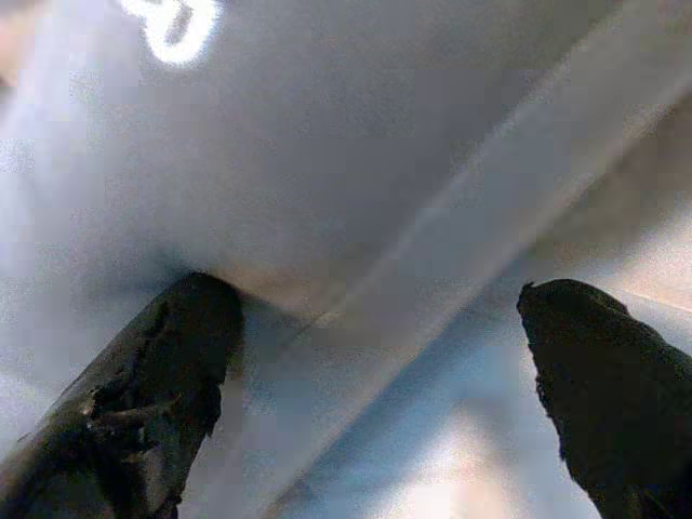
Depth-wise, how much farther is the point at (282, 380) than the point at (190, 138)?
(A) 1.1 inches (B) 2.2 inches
(A) 1.1 inches
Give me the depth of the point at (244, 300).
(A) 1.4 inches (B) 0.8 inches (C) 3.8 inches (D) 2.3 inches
(C) 3.8 inches
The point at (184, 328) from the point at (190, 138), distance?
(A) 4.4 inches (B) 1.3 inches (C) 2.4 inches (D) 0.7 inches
(B) 1.3 inches
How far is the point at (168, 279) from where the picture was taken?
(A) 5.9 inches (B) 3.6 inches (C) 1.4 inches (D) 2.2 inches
(B) 3.6 inches
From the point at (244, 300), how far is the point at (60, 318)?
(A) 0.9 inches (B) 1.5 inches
(B) 1.5 inches
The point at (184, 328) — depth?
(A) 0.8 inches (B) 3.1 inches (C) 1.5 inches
(B) 3.1 inches
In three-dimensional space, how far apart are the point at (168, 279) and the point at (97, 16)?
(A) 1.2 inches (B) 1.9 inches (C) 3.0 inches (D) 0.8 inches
(B) 1.9 inches
